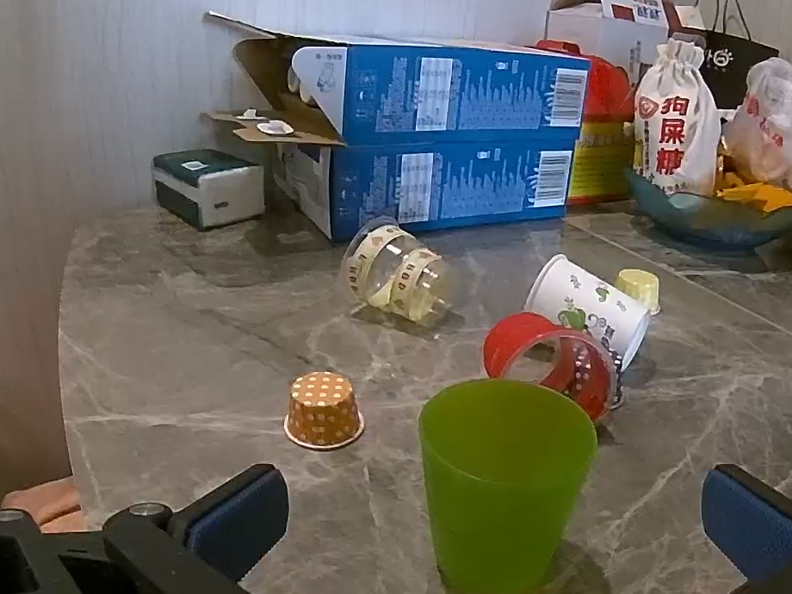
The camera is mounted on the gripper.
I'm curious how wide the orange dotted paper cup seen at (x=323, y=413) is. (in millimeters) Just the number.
43
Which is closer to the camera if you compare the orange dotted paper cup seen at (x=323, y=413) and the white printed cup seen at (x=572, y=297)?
orange dotted paper cup
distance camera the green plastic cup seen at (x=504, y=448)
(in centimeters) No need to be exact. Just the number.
29
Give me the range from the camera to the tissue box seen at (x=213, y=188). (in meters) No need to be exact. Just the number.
0.66
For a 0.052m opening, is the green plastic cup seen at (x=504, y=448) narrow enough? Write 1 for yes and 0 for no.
0
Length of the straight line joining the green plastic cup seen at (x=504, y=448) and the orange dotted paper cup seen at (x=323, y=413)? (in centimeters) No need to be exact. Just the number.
13
